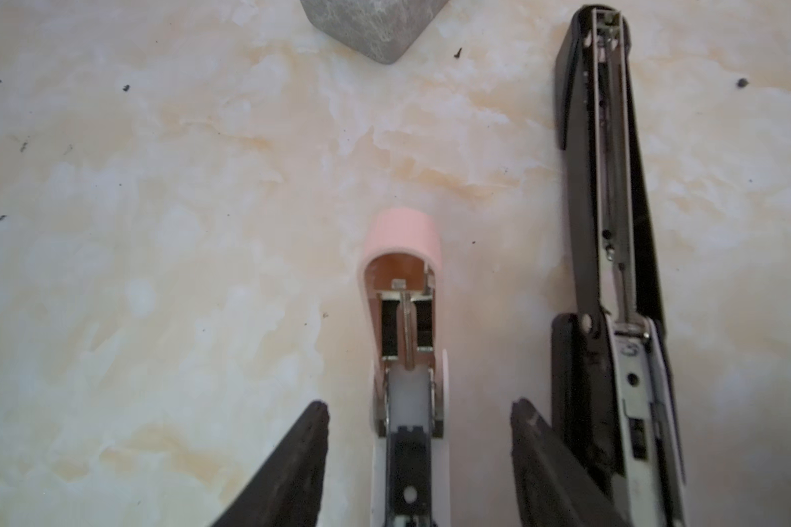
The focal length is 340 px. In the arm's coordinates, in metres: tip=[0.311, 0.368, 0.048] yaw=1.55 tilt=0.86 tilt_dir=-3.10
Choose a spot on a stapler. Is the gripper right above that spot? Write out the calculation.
Stapler: pixel (609, 186)
Where the gripper would land: (416, 412)
Gap right in the picture ≈ 0.075 m
Gap up in the picture ≈ 0.074 m
Picture right, in the arm's axes = (cos(yaw), sin(yaw)) = (cos(1.55), sin(1.55)) = (0.021, 1.000)
Picture up, in the arm's axes = (-sin(yaw), cos(yaw)) = (-1.000, 0.021)
Move = gap right × picture right + gap up × picture up = 0.075 × (0.021, 1.000) + 0.074 × (-1.000, 0.021) = (-0.072, 0.077) m
New position = tip + move = (0.311, 0.368) + (-0.072, 0.077) = (0.239, 0.445) m
Length of the move = √((-0.072)² + 0.077²) = 0.105 m
Lined up (within 0.02 m)? 0.105 ≥ 0.02, so no
